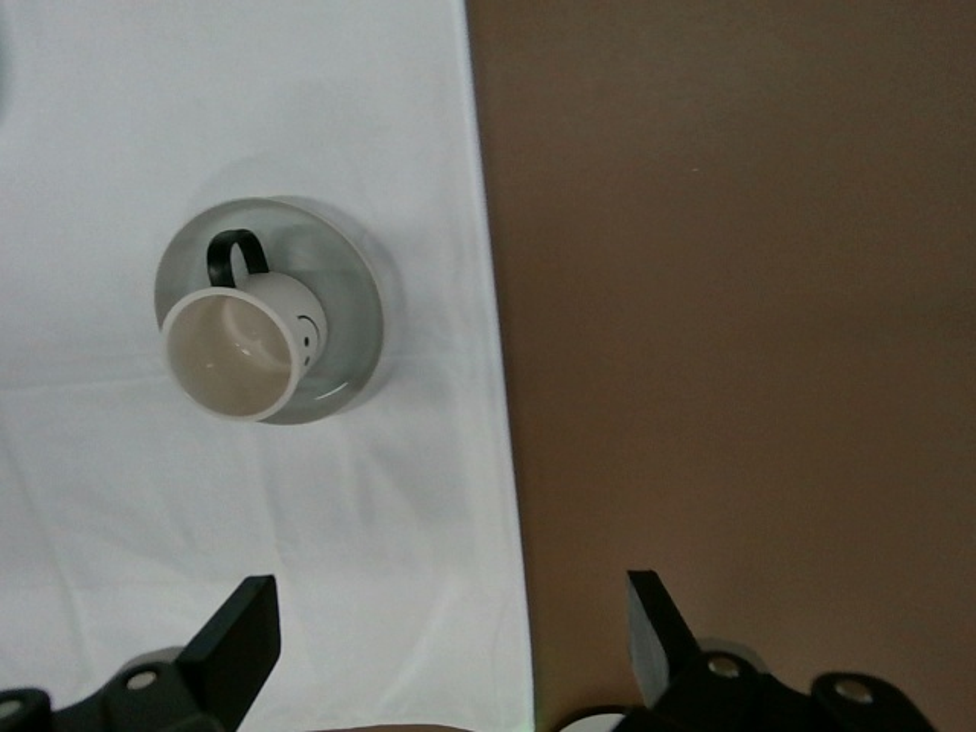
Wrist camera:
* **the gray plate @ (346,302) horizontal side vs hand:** left
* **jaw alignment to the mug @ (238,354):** left 0.190 meters, then up 0.035 meters
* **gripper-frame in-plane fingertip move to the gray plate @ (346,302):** left 0.101 meters, then up 0.076 meters
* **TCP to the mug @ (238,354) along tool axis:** 0.319 meters
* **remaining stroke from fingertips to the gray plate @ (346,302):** 0.317 meters
